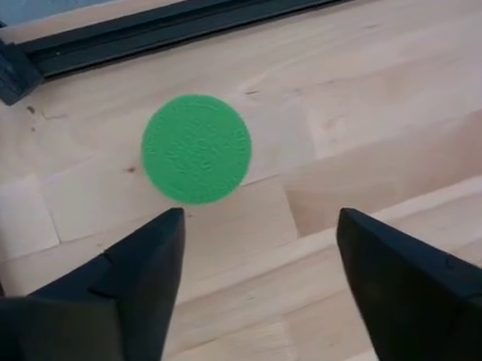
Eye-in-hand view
The green bottle measures 0.044 metres across.
The green bottle appears at a camera distance of 0.145 metres.
